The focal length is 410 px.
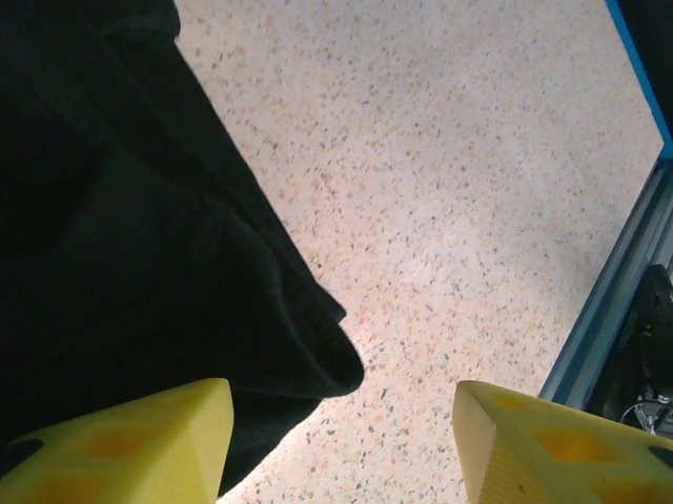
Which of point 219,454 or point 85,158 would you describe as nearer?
point 219,454

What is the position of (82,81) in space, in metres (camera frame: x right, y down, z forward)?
(-0.091, -0.061, 0.146)

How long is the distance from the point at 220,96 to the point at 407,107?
0.370ft

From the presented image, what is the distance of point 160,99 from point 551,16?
0.36 meters

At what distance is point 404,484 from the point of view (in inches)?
7.88

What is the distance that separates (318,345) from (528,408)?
11.7 cm

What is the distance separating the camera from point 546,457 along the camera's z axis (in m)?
0.06

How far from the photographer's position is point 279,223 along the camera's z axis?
18.1 cm

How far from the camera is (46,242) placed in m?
0.13

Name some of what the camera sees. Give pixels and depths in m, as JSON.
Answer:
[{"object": "shirt", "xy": [159, 273], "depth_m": 0.148}]

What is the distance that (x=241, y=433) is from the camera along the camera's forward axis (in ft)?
0.49

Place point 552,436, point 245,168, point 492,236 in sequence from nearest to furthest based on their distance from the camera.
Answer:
1. point 552,436
2. point 245,168
3. point 492,236

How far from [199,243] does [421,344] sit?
5.03 inches

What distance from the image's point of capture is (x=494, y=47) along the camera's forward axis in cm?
30.1

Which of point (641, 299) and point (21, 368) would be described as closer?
point (21, 368)

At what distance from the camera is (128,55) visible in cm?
15.7

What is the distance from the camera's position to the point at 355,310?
20.0 cm

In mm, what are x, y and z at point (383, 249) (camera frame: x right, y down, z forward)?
(24, -1, 214)
